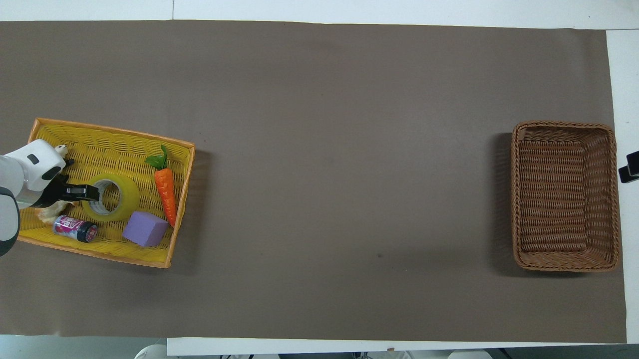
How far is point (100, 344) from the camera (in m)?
1.568
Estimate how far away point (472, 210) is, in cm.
84.3
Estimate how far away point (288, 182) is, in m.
0.849
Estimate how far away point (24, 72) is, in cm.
88.1
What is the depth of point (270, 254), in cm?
83.9
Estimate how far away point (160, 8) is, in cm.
88.9
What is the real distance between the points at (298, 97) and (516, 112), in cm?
55.8
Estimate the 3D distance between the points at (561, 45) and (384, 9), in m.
0.466
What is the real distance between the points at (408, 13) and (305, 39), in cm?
27.7
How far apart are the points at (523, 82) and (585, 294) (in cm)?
54.5
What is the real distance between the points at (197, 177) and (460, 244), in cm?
67.0
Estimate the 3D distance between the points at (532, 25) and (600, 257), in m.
0.598
